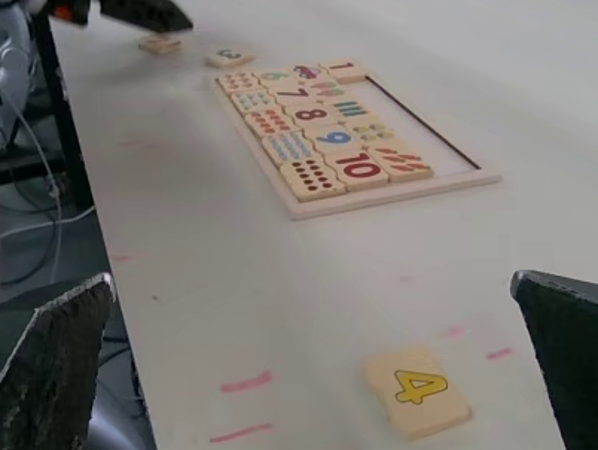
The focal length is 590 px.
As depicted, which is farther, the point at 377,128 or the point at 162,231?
the point at 377,128

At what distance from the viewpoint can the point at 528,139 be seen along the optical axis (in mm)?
392

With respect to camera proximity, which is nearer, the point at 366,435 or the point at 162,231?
the point at 366,435

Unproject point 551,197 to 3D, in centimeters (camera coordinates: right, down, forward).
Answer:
(14.0, -1.5, 33.6)

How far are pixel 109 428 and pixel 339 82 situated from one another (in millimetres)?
344

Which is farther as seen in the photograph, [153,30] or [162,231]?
[153,30]

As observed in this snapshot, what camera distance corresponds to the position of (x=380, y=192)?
32.9 centimetres

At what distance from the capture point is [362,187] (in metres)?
0.33

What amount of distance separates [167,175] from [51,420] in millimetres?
284

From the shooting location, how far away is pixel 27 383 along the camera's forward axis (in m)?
0.07

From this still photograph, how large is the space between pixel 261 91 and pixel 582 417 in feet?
1.25

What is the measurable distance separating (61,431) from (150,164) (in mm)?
296

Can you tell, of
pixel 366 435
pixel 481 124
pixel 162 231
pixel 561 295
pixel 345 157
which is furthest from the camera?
pixel 481 124

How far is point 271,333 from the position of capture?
0.24 metres

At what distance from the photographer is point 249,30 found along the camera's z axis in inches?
22.11

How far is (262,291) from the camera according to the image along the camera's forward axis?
26.5 cm

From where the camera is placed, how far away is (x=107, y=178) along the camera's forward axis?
13.50 inches

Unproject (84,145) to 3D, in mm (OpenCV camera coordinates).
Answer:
(-141, -52, 375)

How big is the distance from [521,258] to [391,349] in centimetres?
9.3

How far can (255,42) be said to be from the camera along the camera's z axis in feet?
1.76

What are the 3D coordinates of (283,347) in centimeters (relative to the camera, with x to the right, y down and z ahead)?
(-0.7, 5.0, 23.7)

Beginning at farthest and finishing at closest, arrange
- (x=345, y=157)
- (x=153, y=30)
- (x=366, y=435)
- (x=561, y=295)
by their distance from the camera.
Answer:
(x=153, y=30) → (x=345, y=157) → (x=366, y=435) → (x=561, y=295)

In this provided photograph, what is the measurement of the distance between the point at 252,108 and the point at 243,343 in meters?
0.22
